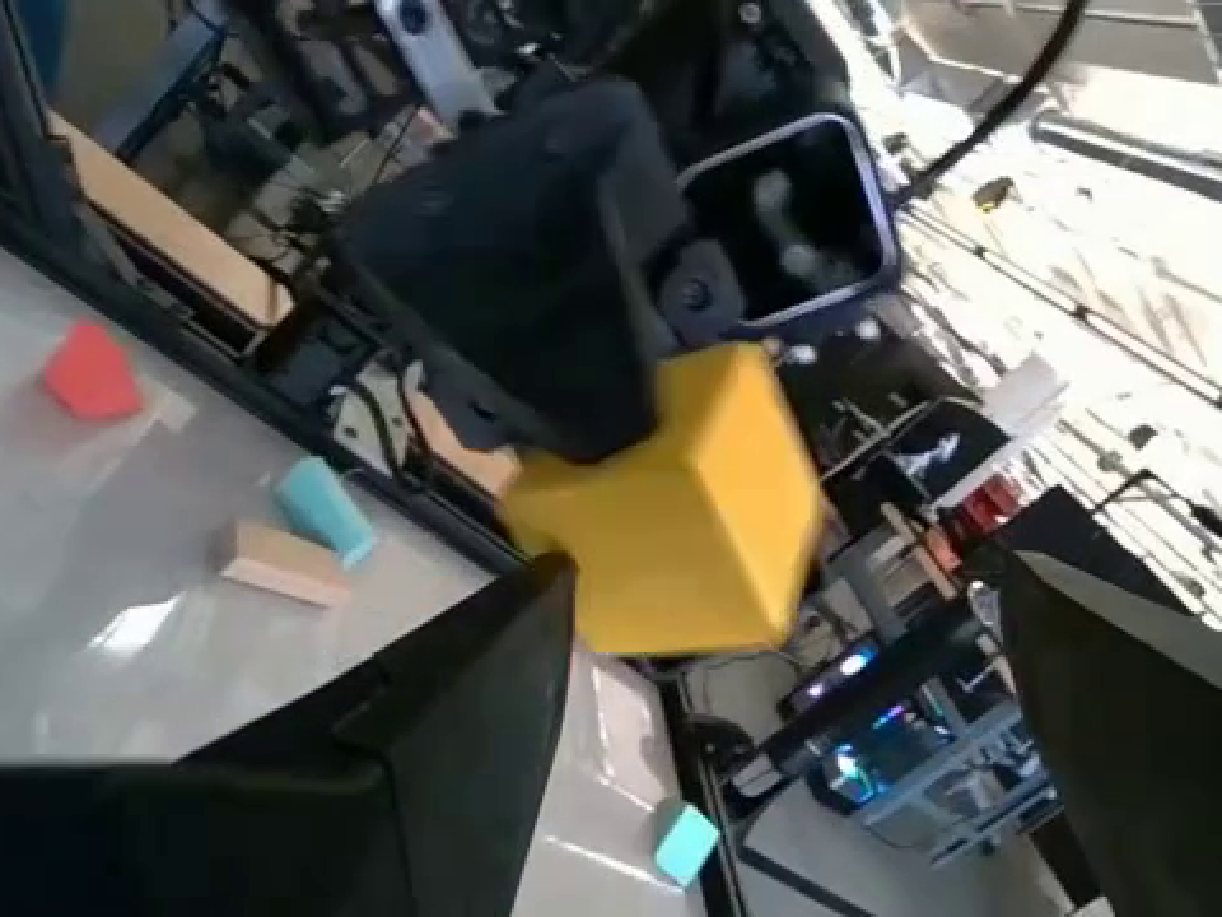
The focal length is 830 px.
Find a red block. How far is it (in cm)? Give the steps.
Position in the image: (90, 378)
Opposite edges: (66, 408), (122, 352)
Apparent size = √((122 − 66)² + (408 − 352)²) = 79 px
Actual size ≈ 3.8 cm
Distance = focal length × actual size ÷ apparent size = 830 × 3.8 ÷ 79 = 39.9 cm
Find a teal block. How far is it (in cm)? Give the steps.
Position in the image: (322, 510)
Opposite edges: (292, 470), (357, 561)
Apparent size = √((357 − 292)² + (561 − 470)²) = 112 px
Actual size ≈ 6.3 cm
Distance = focal length × actual size ÷ apparent size = 830 × 6.3 ÷ 112 = 46.7 cm
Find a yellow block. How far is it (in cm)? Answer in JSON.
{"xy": [683, 520], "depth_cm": 10.3}
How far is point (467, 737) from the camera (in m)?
0.073
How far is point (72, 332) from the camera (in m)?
0.391
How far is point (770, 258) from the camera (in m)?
0.205
